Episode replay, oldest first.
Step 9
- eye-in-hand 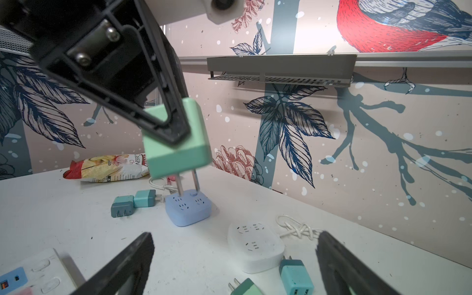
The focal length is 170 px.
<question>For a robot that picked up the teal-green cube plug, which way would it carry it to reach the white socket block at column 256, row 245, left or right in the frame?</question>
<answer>right</answer>
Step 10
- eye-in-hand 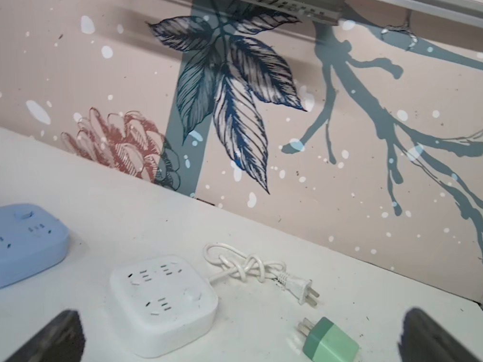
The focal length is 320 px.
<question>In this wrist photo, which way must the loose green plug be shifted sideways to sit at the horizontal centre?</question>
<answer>left</answer>
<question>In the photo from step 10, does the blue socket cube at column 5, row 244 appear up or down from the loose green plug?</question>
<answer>up</answer>
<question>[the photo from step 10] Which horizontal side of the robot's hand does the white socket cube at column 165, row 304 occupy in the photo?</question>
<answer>left</answer>
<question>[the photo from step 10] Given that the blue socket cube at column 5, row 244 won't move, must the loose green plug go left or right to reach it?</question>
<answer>left</answer>
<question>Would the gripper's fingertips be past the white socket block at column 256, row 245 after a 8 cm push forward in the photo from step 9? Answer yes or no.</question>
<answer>no</answer>
